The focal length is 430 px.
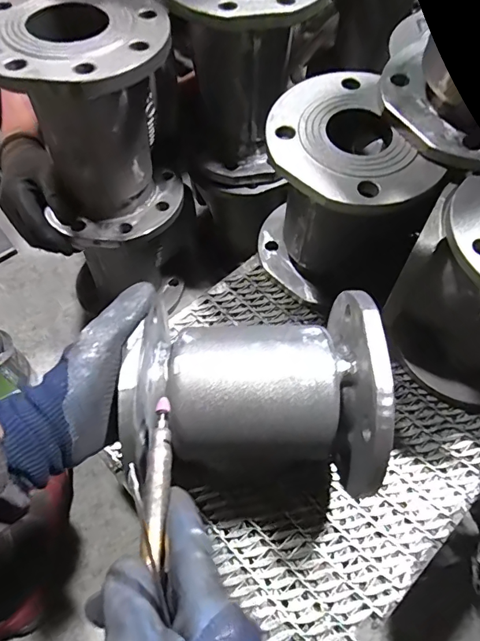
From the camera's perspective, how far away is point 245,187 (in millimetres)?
643

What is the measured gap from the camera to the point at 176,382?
1.108 feet

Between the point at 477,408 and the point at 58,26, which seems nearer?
the point at 58,26

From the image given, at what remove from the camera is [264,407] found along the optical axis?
335 mm

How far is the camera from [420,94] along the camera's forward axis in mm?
436

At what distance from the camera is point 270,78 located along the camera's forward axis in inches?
21.97

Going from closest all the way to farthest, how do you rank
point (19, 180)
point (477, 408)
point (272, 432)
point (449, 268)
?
point (272, 432) → point (449, 268) → point (477, 408) → point (19, 180)

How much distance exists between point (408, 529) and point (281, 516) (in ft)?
0.420

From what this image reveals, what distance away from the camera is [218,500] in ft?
1.465

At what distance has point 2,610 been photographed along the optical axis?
48.9 cm

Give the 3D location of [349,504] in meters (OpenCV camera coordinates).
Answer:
(0.113, 0.191, 0.442)

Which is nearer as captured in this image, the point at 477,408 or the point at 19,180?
the point at 477,408

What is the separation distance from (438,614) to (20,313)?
0.818 meters

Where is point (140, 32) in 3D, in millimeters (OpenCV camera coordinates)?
(-98, -281, 436)

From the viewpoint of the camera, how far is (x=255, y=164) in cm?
63.6

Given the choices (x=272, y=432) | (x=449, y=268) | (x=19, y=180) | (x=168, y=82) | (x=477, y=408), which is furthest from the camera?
(x=168, y=82)

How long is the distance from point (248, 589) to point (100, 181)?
1.572 ft

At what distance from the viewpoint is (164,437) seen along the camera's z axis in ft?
0.973

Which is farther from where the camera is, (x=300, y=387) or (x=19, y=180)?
(x=19, y=180)

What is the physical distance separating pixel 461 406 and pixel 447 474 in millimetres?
83

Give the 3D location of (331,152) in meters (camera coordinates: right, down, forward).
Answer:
(0.087, -0.159, 0.420)

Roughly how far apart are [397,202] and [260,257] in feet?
0.756

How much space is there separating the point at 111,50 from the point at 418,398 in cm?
48.5
